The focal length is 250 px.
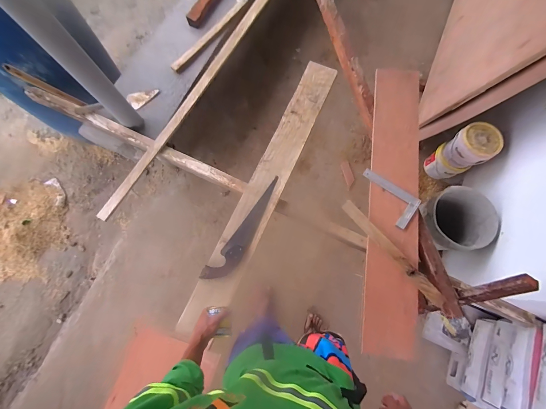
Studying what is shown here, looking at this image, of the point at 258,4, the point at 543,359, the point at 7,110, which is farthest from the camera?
the point at 7,110

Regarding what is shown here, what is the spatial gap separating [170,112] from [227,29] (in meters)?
0.572

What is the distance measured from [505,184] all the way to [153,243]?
199.9 centimetres

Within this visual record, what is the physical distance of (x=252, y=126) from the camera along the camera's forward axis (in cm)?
170.5

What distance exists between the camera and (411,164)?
1.084 m

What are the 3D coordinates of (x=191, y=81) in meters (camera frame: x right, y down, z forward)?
(-0.418, -0.628, 1.275)

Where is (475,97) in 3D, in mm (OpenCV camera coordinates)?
(1020, -540, 1257)

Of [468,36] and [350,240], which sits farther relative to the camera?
[468,36]

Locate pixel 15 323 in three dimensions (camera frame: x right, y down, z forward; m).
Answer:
(-1.370, 0.635, 1.329)

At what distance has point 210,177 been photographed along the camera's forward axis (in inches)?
43.14

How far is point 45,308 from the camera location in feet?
4.572

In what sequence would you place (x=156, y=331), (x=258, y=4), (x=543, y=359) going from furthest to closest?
(x=156, y=331)
(x=258, y=4)
(x=543, y=359)

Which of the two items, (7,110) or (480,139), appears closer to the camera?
(480,139)

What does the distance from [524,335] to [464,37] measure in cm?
162.4

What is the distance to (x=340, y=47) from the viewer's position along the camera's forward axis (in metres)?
1.277

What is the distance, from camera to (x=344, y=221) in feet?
4.835

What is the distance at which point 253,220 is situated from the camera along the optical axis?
3.310 ft

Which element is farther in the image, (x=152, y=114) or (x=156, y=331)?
(x=156, y=331)

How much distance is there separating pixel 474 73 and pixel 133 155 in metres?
1.759

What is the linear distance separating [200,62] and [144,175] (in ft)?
2.665

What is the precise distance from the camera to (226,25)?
1337 mm

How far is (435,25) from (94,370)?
3.243 m

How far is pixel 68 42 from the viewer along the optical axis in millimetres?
809
